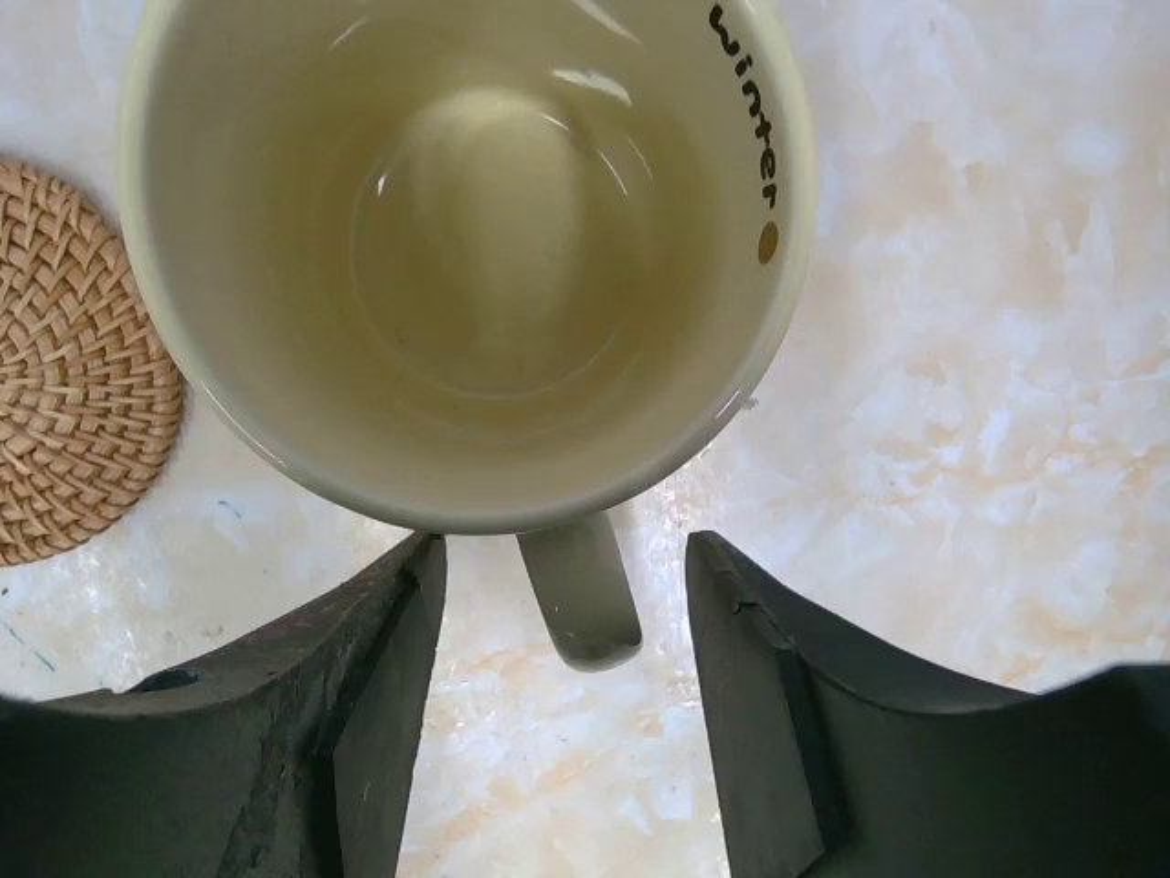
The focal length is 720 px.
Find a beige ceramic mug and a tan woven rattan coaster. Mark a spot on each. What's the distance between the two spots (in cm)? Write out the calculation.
Beige ceramic mug: pixel (468, 251), depth ≈ 16.8 cm
Tan woven rattan coaster: pixel (92, 385), depth ≈ 17.2 cm
Gap across the image ≈ 9.7 cm
Depth gap = 17.2 − 16.8 = 0.4 cm
Distance = √(gap across the image² + depth gap²) = √(9.7² + 0.4²) = 9.7 cm
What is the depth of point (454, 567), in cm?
19.4
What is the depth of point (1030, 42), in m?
0.18
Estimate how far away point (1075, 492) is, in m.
0.21
